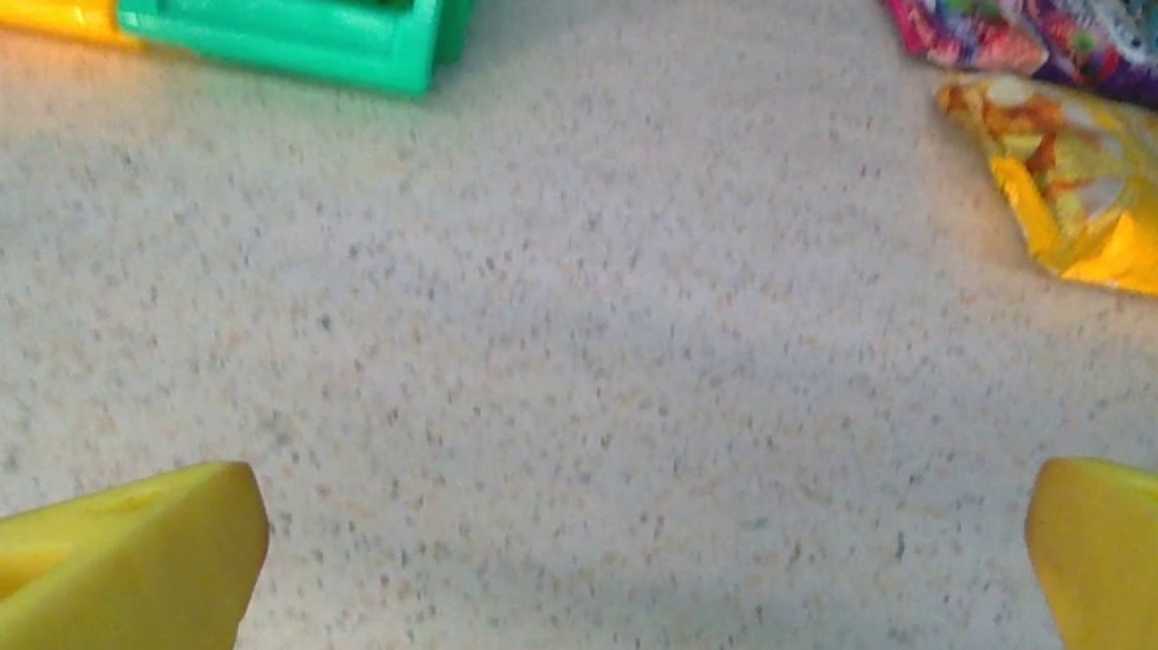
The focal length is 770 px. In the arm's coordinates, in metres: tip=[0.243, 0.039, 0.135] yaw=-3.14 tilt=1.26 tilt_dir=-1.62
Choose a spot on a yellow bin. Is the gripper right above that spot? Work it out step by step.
Yellow bin: at (60, 6)
Going straight down, the gripper lands: below the image
Offset right in the image ≈ -0.206 m
Offset up in the image ≈ 0.214 m
Image right, in the arm's axes = (cos(yaw), sin(yaw)) = (cos(-3.14), sin(-3.14)) = (-1.000, -0.002)
Image up, in the arm's axes = (-sin(yaw), cos(yaw)) = (0.002, -1.000)
Move = offset right * image right + offset up * image up = -0.206 * (-1.000, -0.002) + 0.214 * (0.002, -1.000) = (0.206, -0.214) m
New position = tip + move = (0.243, 0.039) + (0.206, -0.214) = (0.449, -0.175) m
Length of the move = sqrt(0.206^2 + (-0.214)^2) = 0.297 m
Lined up (within 0.02 m)? 0.297 >= 0.02, so no
